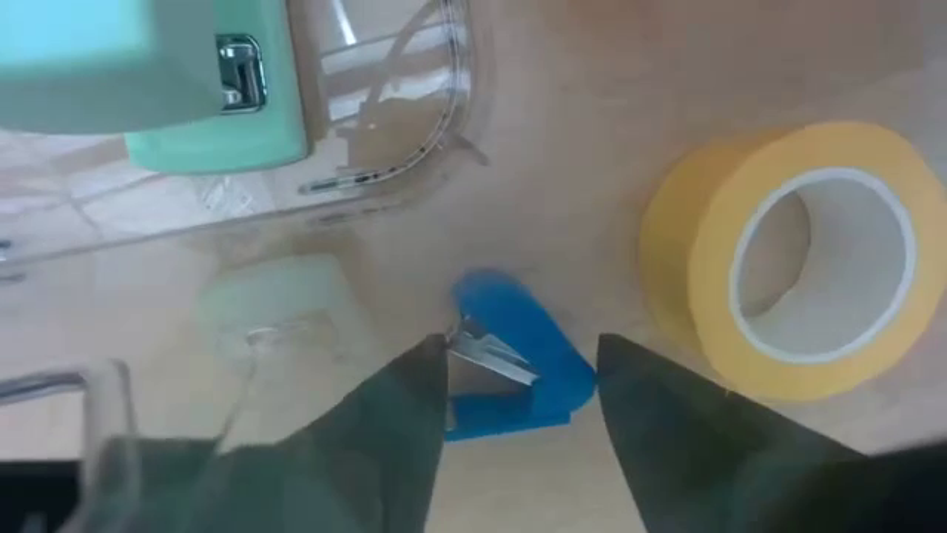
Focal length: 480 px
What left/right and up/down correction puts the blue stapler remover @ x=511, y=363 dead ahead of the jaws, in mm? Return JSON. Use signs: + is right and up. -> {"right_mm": -2, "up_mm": -2}
